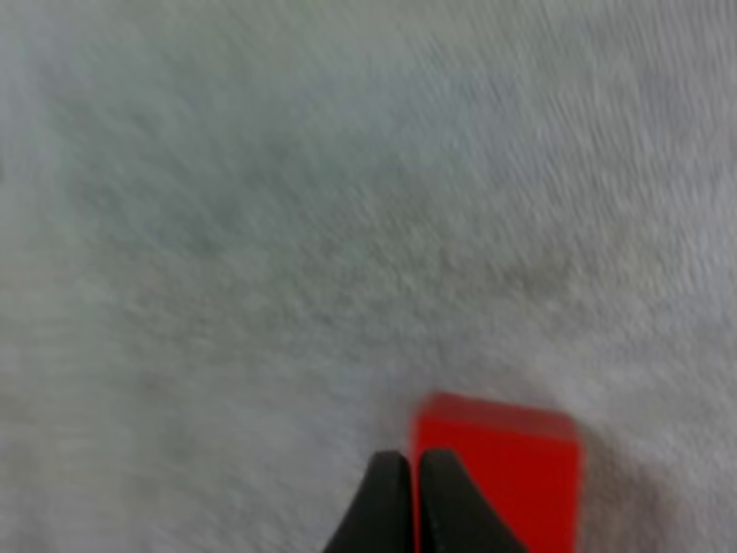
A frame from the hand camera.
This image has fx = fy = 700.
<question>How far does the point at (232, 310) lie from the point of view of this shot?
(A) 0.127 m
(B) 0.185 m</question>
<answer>(B) 0.185 m</answer>
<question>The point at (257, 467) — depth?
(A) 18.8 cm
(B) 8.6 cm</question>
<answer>(A) 18.8 cm</answer>
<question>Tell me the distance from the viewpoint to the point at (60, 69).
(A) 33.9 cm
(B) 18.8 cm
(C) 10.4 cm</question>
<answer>(B) 18.8 cm</answer>
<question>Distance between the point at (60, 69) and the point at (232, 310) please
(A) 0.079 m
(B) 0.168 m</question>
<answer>(A) 0.079 m</answer>
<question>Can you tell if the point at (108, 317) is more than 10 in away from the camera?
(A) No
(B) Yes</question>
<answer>(A) No</answer>
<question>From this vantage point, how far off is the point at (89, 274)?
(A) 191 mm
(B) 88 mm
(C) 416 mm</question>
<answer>(A) 191 mm</answer>
